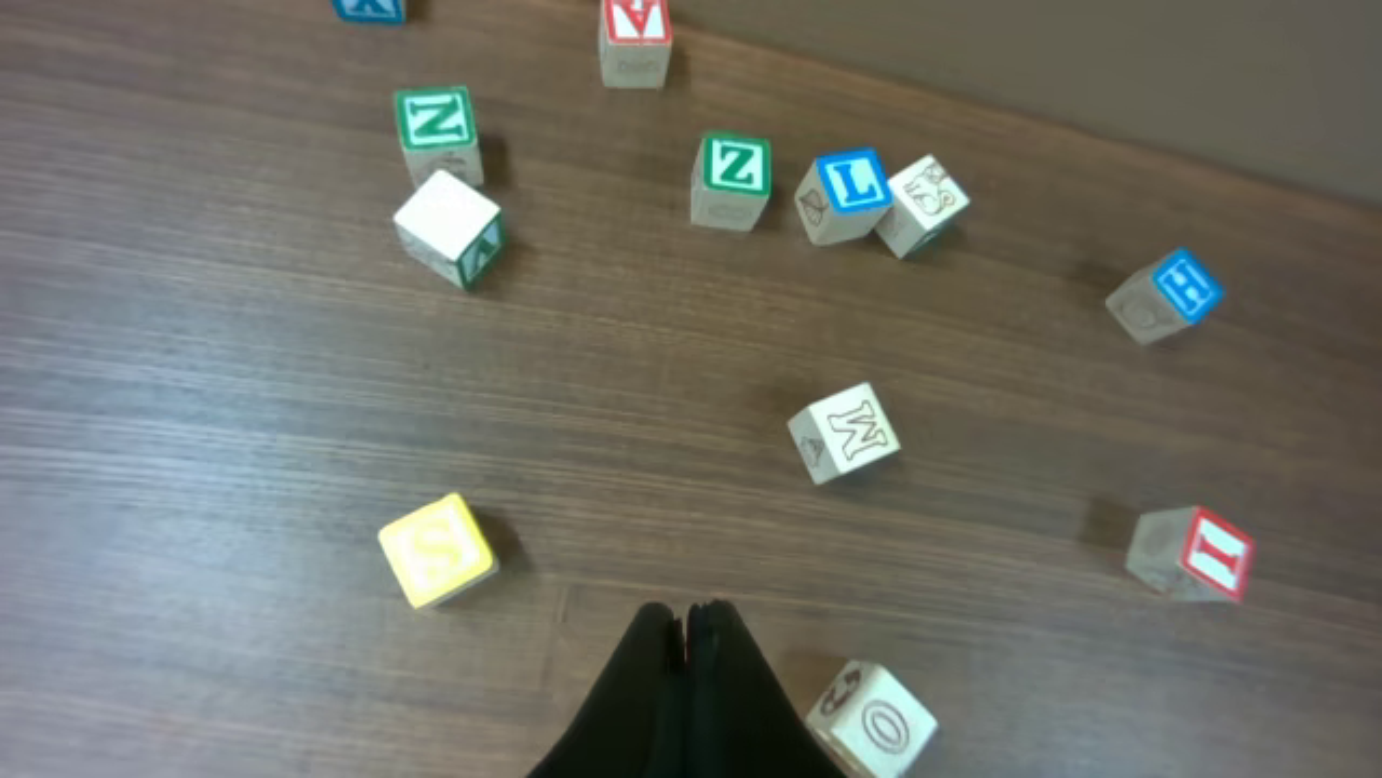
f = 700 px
**If I add a logo on one half, which half keeps it off the red-faced cube at pixel (1193, 554), right or left?**
left

**Which direction, left or right, should a viewer glance to move from the yellow-faced cube at pixel (435, 547) over to the red-faced cube at pixel (1193, 554) in this picture?**
right

**Reading the image line by line, starting at the top like a page of text, which of the red-faced cube at pixel (1193, 554) or the circle-marked cube at pixel (869, 716) comes later?**
the circle-marked cube

**A vertical partition drawn in the image halfway between the circle-marked cube at pixel (869, 716) and the yellow-faced cube at pixel (435, 547) splits the picture in two. Which part holds the yellow-faced cube at pixel (435, 547): left or right?**
left

